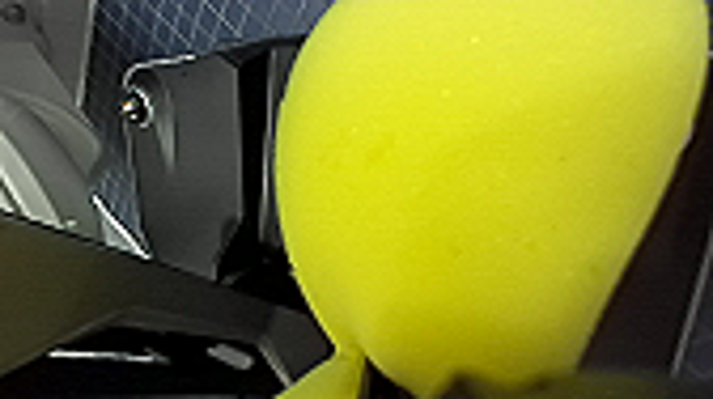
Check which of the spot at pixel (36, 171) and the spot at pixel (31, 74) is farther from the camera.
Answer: spot at pixel (31, 74)
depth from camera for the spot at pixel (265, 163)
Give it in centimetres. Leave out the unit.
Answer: 47.0
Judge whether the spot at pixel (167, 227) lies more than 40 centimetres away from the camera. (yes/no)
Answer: Yes.
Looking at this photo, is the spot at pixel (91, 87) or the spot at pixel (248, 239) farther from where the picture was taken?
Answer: spot at pixel (91, 87)
